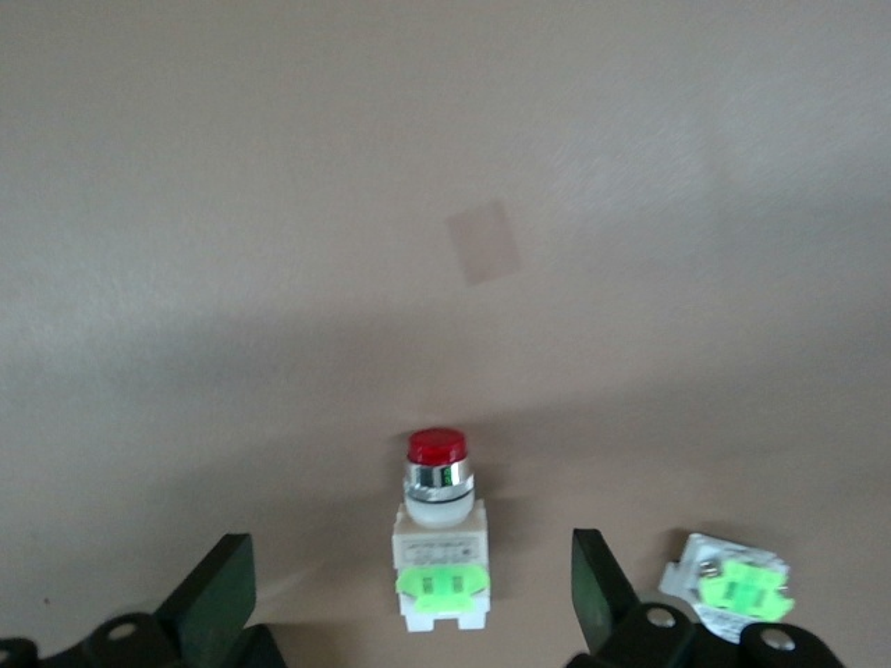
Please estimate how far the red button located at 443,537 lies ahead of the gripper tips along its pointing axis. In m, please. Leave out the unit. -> 0.042
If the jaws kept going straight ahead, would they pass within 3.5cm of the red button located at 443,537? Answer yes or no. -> yes
